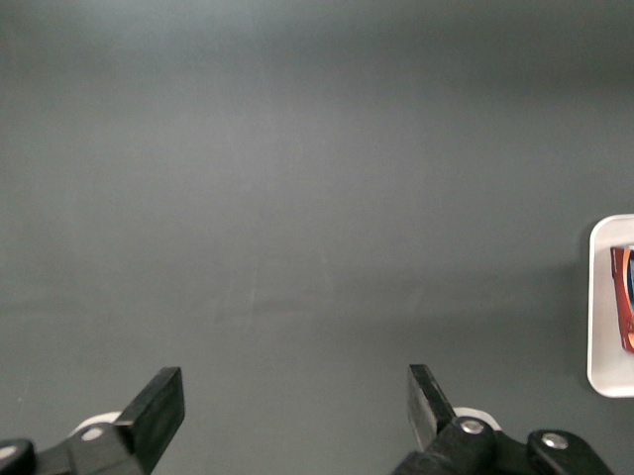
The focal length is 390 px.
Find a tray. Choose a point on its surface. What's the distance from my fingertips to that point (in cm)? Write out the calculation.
Where the fingertips would meet: pixel (291, 365), depth ≈ 16.3 cm
Tray: pixel (599, 297), depth ≈ 54.1 cm
Ahead = object depth - fingertip depth = 54.1 - 16.3 = 37.8 cm
Right of the fingertips ≈ 40.9 cm
Down from the fingertips ≈ 2.5 cm
Straight-line distance = sqrt(ahead^2 + right^2 + down^2) = sqrt(37.8^2 + 40.9^2 + 2.5^2) = 55.7 cm
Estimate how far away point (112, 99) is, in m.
0.547
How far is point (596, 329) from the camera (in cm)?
54.7
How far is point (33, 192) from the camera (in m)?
0.571
